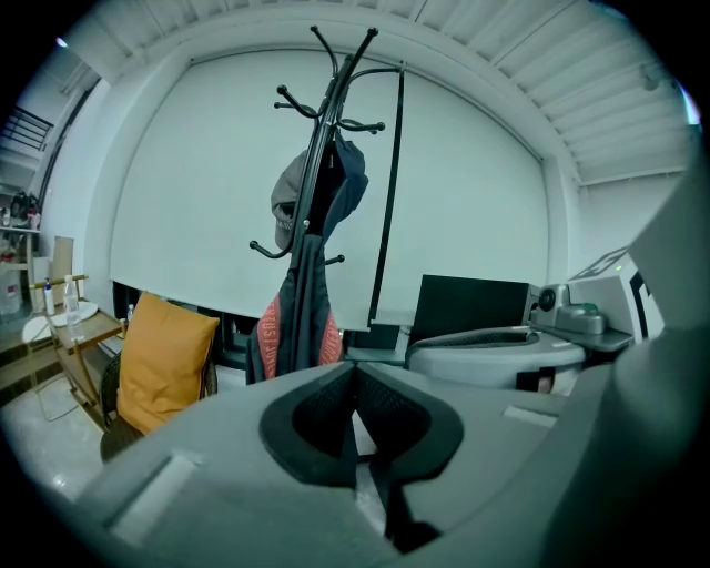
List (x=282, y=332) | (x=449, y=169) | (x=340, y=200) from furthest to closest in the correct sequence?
(x=449, y=169), (x=340, y=200), (x=282, y=332)

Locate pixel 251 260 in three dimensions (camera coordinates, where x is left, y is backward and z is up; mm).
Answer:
(446, -653, 91)

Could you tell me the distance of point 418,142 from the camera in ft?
2.435

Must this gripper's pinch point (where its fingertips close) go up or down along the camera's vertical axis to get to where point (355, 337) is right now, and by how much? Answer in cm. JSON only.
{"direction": "down", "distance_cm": 40.2}

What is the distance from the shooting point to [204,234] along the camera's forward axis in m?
0.601

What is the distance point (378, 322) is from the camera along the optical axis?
77.1 cm

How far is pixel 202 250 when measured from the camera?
605 millimetres

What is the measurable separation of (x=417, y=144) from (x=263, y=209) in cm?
86.9

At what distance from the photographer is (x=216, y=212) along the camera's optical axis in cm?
60.4

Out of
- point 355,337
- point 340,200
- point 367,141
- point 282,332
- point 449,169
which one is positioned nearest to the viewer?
point 282,332

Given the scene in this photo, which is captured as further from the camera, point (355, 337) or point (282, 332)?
point (355, 337)

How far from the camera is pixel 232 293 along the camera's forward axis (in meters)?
0.647

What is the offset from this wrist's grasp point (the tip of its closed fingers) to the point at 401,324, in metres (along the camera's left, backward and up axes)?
(-0.216, -0.676, -0.158)

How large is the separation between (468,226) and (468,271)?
251 millimetres

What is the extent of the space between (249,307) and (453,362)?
2.585 ft

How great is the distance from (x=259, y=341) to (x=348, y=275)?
0.583 m

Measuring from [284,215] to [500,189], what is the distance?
52.76 inches

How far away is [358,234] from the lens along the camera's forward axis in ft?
2.392

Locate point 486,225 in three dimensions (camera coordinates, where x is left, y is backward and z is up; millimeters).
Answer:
(-793, -833, 335)

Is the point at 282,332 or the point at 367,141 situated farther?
the point at 367,141

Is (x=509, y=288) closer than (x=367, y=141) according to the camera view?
Yes

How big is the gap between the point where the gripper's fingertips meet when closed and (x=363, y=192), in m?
0.319

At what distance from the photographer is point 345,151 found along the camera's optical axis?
0.984ft

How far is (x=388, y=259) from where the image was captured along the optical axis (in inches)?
29.70

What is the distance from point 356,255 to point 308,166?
45.7 centimetres

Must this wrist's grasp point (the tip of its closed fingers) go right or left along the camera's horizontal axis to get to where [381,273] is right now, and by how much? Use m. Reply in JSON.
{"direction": "right", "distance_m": 0.111}

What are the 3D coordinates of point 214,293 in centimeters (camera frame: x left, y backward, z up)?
(63.6, -63.0, -5.6)
